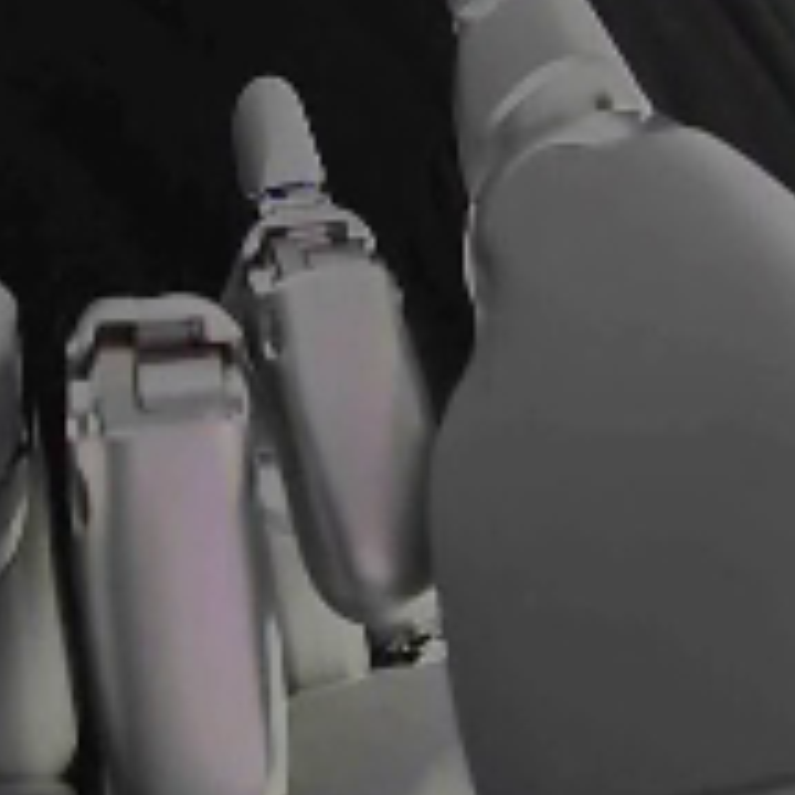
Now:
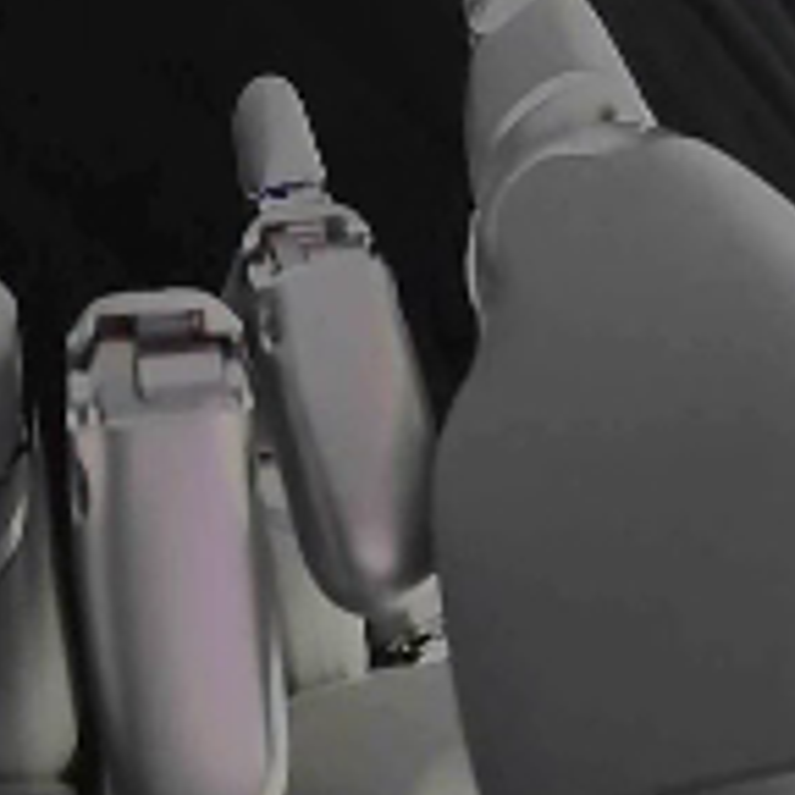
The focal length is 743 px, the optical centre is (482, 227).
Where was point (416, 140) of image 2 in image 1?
[401, 73]
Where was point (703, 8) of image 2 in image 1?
out of view
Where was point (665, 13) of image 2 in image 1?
out of view
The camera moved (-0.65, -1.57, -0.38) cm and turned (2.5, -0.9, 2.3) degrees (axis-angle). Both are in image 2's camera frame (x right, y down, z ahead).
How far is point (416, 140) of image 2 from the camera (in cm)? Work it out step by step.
In image 1: (401, 73)
Lens distortion: too large to triangulate
Depth by eye ≈ 65.0 cm
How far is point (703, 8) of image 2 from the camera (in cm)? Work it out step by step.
In image 1: out of view, so can't triangulate
Depth by eye ≈ 103.2 cm
